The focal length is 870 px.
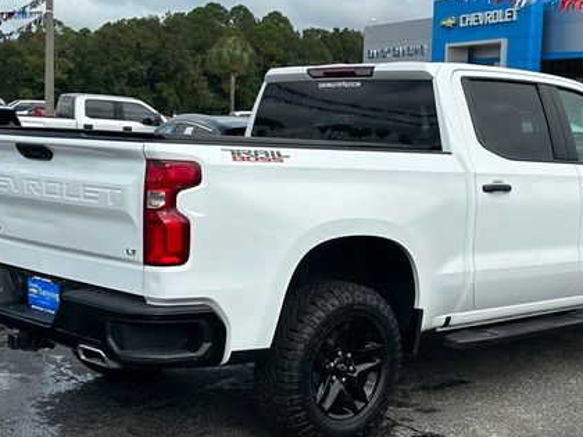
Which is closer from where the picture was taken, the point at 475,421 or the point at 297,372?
the point at 297,372

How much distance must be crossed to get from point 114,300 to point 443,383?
7.97ft

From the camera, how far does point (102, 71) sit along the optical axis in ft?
245

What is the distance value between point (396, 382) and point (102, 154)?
212cm

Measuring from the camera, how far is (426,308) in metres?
4.47

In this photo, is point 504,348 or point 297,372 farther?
point 504,348

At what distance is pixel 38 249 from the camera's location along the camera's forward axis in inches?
162

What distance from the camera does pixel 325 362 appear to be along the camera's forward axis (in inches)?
164

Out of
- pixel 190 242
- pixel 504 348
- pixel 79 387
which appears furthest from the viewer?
pixel 504 348

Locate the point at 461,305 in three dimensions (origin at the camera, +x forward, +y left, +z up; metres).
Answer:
(4.65, -0.91, -0.47)

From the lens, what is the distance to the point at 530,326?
498 centimetres

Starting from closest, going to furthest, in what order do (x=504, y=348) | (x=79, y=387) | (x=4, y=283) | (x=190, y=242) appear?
(x=190, y=242) < (x=4, y=283) < (x=79, y=387) < (x=504, y=348)

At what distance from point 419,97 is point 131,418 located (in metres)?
2.32

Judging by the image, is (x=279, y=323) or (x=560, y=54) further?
(x=560, y=54)

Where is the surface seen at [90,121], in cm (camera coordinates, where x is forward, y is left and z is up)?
(2202, 499, 243)

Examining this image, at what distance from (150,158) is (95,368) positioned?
69.1 inches

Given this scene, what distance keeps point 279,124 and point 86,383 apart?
1964 mm

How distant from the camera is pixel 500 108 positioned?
4960 millimetres

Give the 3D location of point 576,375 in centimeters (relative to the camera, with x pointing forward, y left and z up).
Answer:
(555, -185, -102)

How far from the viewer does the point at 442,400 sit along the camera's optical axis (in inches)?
197

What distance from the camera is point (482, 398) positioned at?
16.5 ft

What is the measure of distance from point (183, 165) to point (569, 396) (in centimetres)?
292

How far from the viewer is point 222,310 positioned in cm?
368
